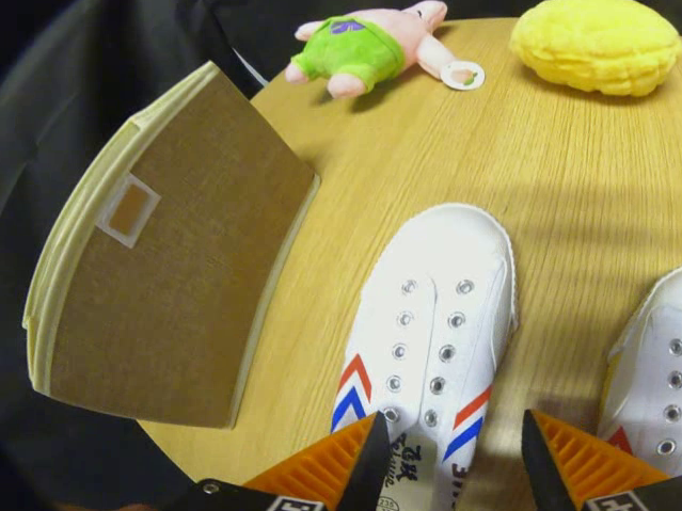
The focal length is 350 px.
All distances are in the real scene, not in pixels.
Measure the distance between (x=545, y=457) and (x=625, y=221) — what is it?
173 mm

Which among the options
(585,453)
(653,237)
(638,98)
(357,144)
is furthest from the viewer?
(357,144)

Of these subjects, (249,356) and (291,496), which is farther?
(249,356)

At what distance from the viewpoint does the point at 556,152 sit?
21.5cm

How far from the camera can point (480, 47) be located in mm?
351

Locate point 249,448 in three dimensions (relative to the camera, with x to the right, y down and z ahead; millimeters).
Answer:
(-88, 170, 236)

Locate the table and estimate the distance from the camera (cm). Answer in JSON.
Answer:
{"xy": [593, 187], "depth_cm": 18.6}

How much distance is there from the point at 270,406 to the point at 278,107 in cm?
48.3

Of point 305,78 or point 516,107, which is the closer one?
point 516,107

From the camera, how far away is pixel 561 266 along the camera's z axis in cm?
17.5

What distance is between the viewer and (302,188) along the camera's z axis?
304 mm

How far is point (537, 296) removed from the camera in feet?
0.576

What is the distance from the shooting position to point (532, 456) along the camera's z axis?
91 millimetres

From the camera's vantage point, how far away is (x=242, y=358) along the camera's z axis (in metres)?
0.259

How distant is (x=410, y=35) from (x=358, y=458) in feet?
1.370

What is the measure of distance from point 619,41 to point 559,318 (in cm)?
25.5

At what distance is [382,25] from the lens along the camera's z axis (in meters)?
0.301

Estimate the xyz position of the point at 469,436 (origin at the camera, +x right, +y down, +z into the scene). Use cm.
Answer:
(4.9, 8.9, 12.3)
